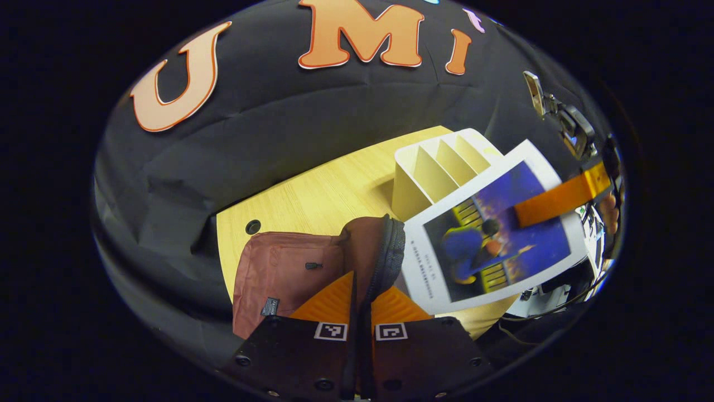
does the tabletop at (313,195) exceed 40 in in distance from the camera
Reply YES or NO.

NO

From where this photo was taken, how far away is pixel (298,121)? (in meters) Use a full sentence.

The camera sees pixel (298,121) at a depth of 0.394 m.

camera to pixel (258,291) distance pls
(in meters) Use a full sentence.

Seen from the camera, pixel (258,291) lies at a depth of 0.274 m.

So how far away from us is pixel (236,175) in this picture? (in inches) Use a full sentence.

Pixel (236,175) lies at roughly 16.6 in from the camera.

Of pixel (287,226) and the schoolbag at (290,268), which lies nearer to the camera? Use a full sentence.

In this photo, of pixel (287,226) and the schoolbag at (290,268), the one closer to the camera is the schoolbag at (290,268).

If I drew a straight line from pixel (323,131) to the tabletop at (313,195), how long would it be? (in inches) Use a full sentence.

Taking depth into account, pixel (323,131) and the tabletop at (313,195) are 8.7 in apart.

